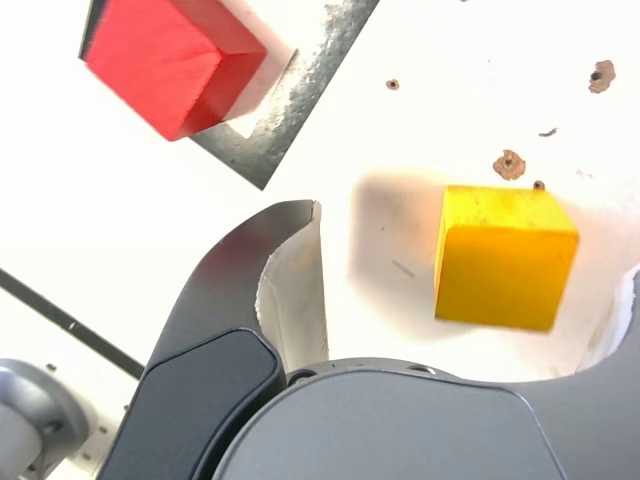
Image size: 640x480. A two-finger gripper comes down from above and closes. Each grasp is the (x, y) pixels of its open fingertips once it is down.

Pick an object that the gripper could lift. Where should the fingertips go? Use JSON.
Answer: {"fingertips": [[410, 294], [595, 179]]}

